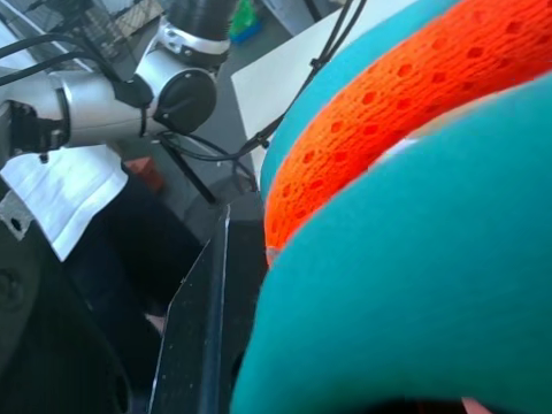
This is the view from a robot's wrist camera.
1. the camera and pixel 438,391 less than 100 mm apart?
Yes.
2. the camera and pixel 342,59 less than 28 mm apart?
No.
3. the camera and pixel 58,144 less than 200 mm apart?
No.
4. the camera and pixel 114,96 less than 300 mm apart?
No.
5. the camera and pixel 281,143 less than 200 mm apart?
Yes.
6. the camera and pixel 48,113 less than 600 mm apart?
Yes.
